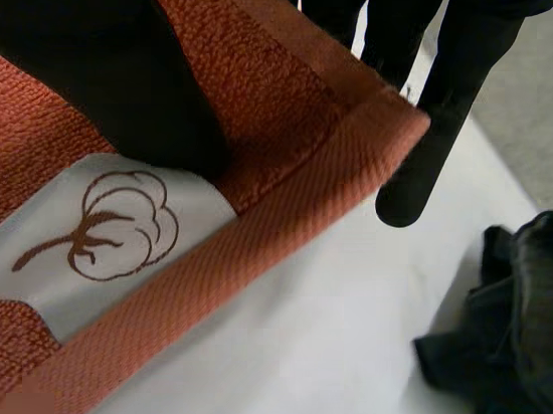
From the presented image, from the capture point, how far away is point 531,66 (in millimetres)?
530

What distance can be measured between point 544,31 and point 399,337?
48.3 centimetres

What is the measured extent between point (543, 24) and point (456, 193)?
0.290m

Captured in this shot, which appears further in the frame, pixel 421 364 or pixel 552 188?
pixel 552 188

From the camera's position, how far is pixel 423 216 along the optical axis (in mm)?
340

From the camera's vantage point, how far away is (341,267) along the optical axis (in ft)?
0.819

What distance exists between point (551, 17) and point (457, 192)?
0.956 feet

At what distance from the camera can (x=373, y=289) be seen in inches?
10.16

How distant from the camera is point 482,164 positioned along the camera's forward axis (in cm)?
50.7

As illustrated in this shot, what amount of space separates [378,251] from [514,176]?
421 millimetres

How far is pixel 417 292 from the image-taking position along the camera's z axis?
0.285 meters

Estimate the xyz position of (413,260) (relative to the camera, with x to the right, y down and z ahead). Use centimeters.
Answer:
(10.4, 4.1, 30.1)

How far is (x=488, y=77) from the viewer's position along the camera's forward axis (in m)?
0.564

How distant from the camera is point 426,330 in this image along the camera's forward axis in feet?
0.891

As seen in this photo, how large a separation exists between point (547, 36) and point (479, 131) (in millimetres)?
139

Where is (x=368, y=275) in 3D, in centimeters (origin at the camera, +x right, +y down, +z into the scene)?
(6.1, 4.5, 26.1)

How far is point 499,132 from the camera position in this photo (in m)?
0.579

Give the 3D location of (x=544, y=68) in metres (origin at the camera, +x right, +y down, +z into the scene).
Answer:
(0.355, -0.183, 0.522)

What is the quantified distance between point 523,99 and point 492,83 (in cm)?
4.7
